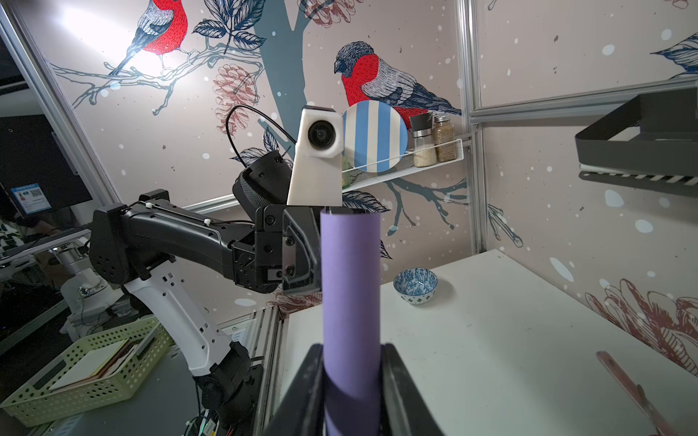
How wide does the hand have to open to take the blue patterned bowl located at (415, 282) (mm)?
Approximately 112 millimetres.
